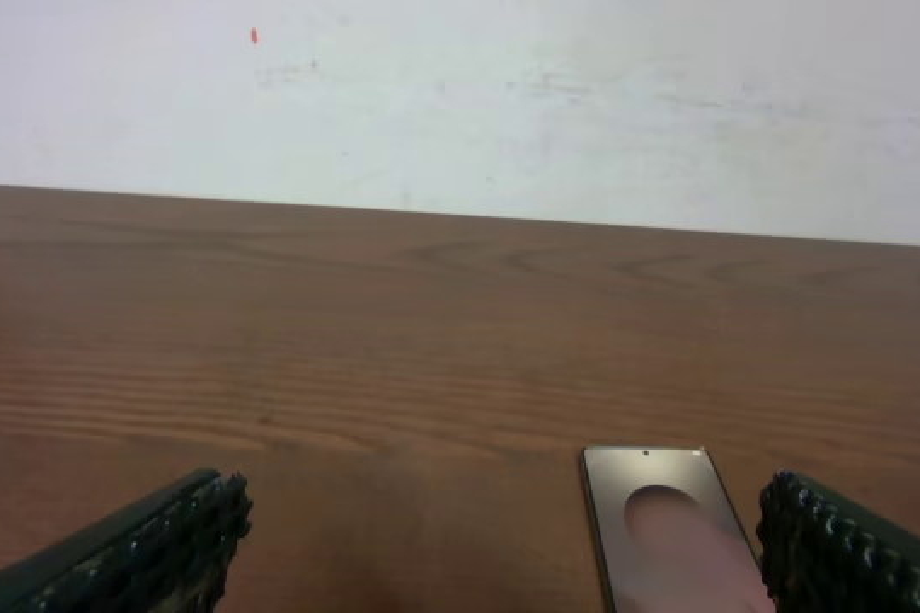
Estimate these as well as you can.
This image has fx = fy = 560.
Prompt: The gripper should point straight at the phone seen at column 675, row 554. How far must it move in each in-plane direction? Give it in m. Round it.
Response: Right by 0.09 meters, then down by 0.16 meters.

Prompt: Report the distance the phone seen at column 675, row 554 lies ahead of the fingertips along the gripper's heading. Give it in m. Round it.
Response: 0.12 meters.

